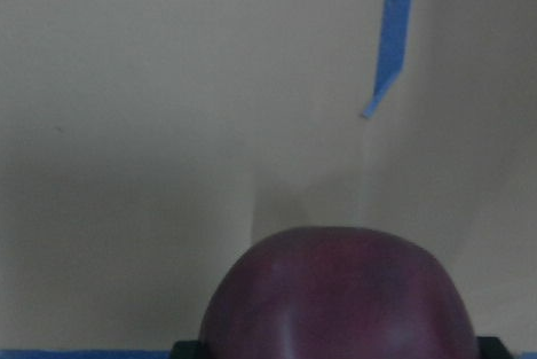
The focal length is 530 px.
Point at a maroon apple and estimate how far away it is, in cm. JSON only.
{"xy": [337, 332], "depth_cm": 13.1}
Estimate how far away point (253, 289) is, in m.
0.142
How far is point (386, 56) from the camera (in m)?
0.192
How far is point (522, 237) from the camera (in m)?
0.211
